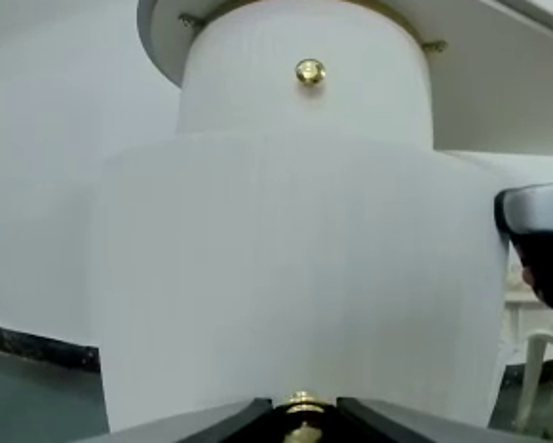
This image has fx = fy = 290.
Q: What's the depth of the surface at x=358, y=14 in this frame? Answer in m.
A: 0.280 m
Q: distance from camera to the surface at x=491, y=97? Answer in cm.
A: 43.6 cm
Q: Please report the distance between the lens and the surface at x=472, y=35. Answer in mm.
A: 308 mm
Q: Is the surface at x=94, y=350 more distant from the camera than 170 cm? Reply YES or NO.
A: NO
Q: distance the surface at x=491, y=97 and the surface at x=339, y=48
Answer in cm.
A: 37.4 cm
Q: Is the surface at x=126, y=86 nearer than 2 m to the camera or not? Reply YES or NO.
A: YES
